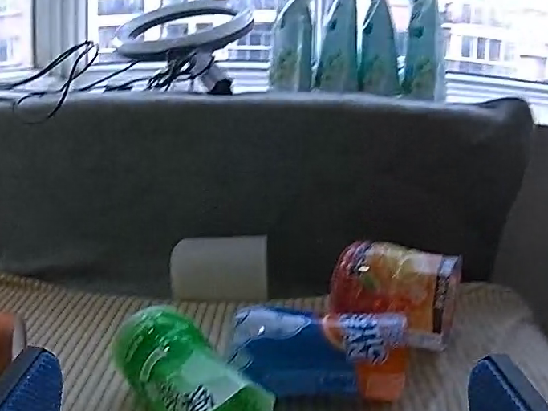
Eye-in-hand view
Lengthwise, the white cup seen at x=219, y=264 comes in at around 10.0 cm.
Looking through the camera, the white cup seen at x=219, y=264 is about 49.6 cm away.
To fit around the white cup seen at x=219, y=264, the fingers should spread 6.6 cm.
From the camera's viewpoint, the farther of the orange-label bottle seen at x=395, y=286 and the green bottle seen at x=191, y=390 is the orange-label bottle.
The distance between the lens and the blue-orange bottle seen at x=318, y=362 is 32.4 cm.
